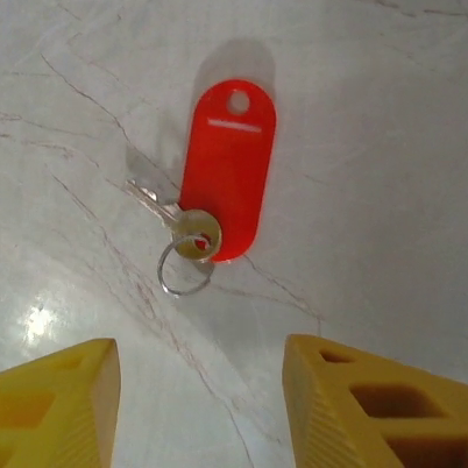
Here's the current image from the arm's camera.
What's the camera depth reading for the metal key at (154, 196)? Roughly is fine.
around 13 cm
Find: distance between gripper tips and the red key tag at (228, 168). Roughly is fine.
around 5 cm
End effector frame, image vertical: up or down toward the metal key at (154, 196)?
up
